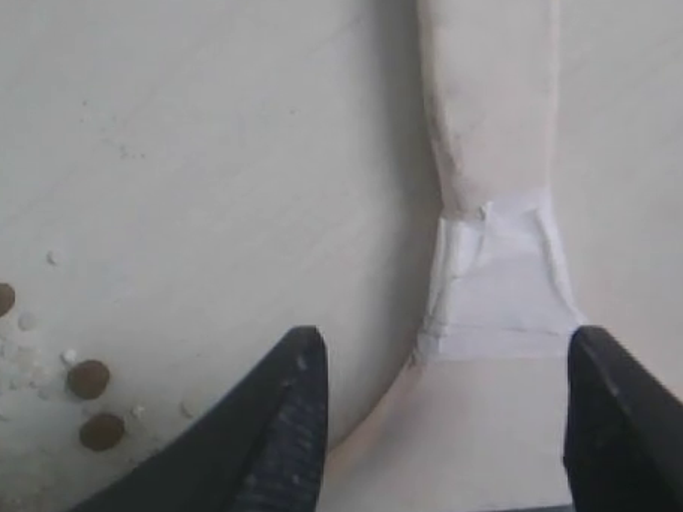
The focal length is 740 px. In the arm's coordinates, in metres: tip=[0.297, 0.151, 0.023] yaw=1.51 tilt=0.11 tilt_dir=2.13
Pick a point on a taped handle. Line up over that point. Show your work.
Taped handle: at (484, 71)
Spot straight below the gripper: (438, 309)
Error right in the picture ≈ 0.008 m
Error up in the picture ≈ 0.048 m
Picture right, in the arm's axes = (cos(yaw), sin(yaw)) = (cos(1.51), sin(1.51)) = (0.061, 0.998)
Picture up, in the arm's axes = (-sin(yaw), cos(yaw)) = (-0.998, 0.061)
Move = error right × picture right + error up × picture up = 0.008 × (0.061, 0.998) + 0.048 × (-0.998, 0.061) = (-0.047, 0.011) m
Goal = tip + move = (0.297, 0.151) + (-0.047, 0.011) = (0.250, 0.162) m
Distance to move = √((-0.047)² + 0.011²) = 0.048 m
Lined up before the move (within 0.02 m)? 0.048 ≥ 0.02, so no
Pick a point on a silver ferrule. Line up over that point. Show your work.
Silver ferrule: at (504, 280)
Spot straight below the gripper: (438, 309)
Error right in the picture ≈ 0.013 m
Error up in the picture ≈ 0.007 m
Picture right, in the arm's axes = (cos(yaw), sin(yaw)) = (cos(1.51), sin(1.51)) = (0.061, 0.998)
Picture up, in the arm's axes = (-sin(yaw), cos(yaw)) = (-0.998, 0.061)
Move = error right × picture right + error up × picture up = 0.013 × (0.061, 0.998) + 0.007 × (-0.998, 0.061) = (-0.006, 0.013) m
Goal = tip + move = (0.297, 0.151) + (-0.006, 0.013) = (0.291, 0.164) m
Distance to move = √((-0.006)² + 0.013²) = 0.014 m
Lined up before the move (within 0.02 m)? 0.014 < 0.02, so yes
